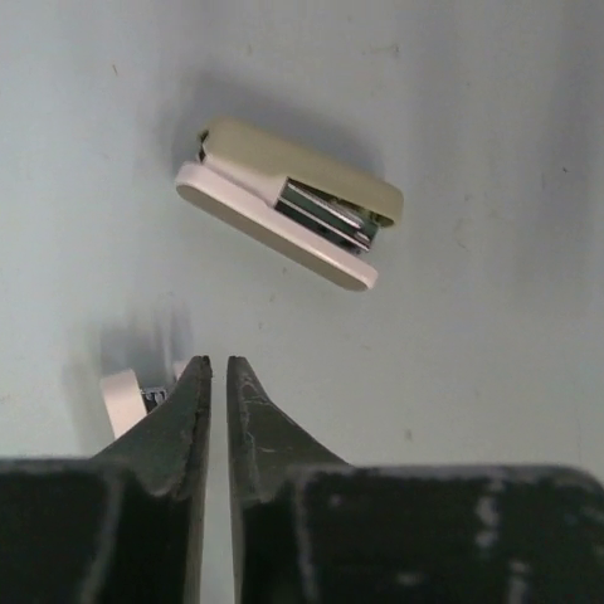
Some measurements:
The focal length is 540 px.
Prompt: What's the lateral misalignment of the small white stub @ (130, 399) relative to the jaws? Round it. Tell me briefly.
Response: From here, 4cm to the left.

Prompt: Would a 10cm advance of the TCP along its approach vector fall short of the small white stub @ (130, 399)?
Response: No

